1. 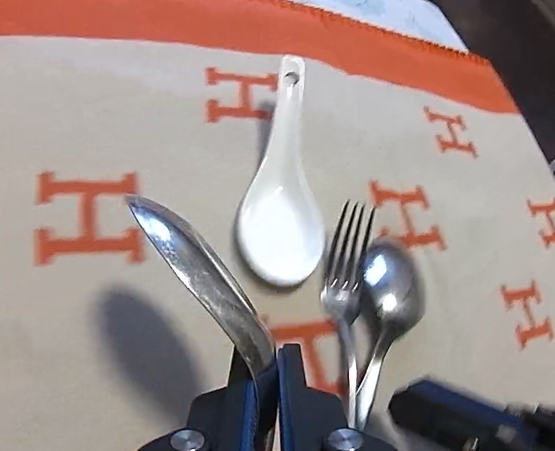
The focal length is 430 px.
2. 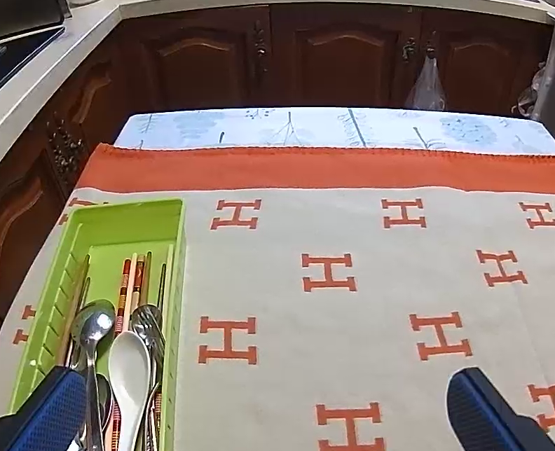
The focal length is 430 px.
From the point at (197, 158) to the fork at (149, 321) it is 25.3cm.
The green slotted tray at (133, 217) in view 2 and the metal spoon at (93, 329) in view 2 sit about 12.3cm from each other.
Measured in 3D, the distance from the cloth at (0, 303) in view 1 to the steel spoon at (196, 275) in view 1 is 9.3cm.
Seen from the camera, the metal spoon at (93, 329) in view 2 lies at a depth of 32.3cm.
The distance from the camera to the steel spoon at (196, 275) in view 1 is 10.5cm.
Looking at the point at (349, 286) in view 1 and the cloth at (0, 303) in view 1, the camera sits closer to the cloth at (0, 303) in view 1.
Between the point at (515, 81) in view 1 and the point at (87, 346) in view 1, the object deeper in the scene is the point at (515, 81) in view 1.
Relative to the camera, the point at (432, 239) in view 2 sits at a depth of 41.6cm.
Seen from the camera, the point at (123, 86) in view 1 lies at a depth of 21.2cm.
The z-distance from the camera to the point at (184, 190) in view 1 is 19.5cm.
